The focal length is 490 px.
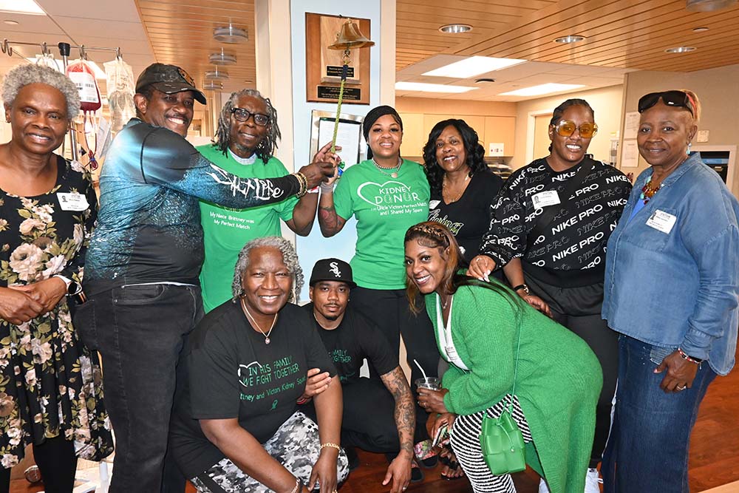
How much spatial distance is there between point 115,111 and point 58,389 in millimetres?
1715

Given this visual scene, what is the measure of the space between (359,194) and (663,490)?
168 centimetres

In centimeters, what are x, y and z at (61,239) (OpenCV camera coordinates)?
(-107, -3, 168)

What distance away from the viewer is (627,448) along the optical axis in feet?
5.93

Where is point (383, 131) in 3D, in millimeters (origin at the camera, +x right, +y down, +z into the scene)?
(66, -557, 2352)

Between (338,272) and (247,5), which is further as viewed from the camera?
(247,5)

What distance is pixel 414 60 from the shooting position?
5957 millimetres

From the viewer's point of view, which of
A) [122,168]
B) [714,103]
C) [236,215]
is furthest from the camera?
[714,103]

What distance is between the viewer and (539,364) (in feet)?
5.91

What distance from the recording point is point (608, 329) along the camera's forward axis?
2.07 m

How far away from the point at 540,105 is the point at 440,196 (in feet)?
28.0

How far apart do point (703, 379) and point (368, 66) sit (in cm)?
214

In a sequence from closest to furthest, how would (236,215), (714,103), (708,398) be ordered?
(236,215)
(708,398)
(714,103)

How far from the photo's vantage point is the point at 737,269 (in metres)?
1.55

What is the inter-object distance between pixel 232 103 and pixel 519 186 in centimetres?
130

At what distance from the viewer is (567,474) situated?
1.87 metres

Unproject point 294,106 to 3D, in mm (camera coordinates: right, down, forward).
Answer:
(-403, -750, 2615)

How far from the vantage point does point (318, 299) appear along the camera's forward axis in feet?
7.45

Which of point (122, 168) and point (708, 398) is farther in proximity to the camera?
point (708, 398)

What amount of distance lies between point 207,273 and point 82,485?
3.85 feet

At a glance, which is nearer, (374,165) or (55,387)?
(55,387)

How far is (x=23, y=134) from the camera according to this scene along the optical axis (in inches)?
62.5

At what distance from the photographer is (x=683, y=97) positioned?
1713 millimetres
